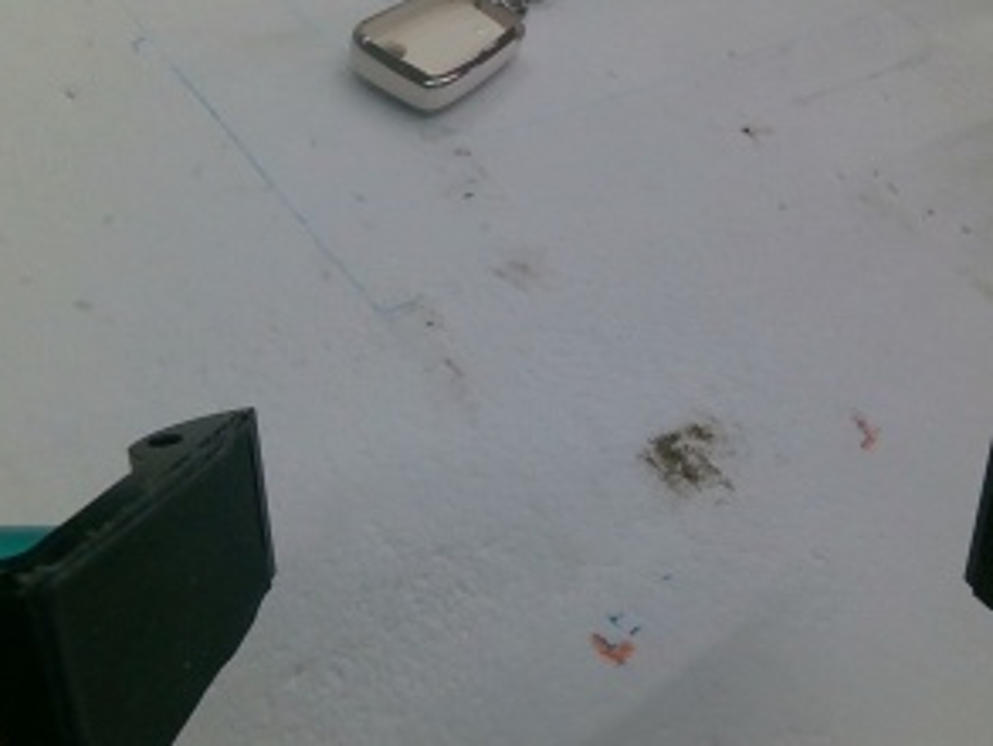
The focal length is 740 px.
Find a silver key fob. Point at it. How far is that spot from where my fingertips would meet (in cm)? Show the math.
Where the fingertips would meet: pixel (609, 449), depth ≈ 11.4 cm
Silver key fob: pixel (442, 45), depth ≈ 26.2 cm
Ahead = object depth - fingertip depth = 26.2 - 11.4 = 14.8 cm
Right of the fingertips ≈ -4.7 cm
Down from the fingertips ≈ -13.4 cm
Total distance = √(ahead² + right² + down²) = √(14.8² + (-4.7)² + (-13.4)²) = 20.5 cm
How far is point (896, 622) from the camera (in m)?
0.173
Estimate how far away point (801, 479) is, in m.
0.192
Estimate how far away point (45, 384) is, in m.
0.170
